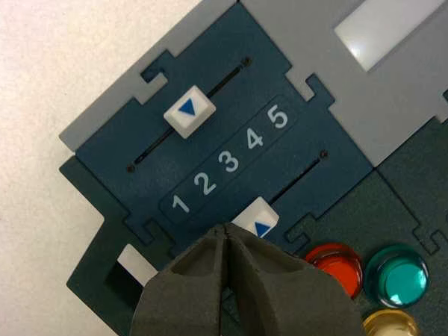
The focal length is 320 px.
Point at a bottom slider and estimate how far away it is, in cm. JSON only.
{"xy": [257, 219], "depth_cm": 14.2}
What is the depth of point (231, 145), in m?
0.15
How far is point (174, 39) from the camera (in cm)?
14.2
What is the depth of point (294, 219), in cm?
15.5
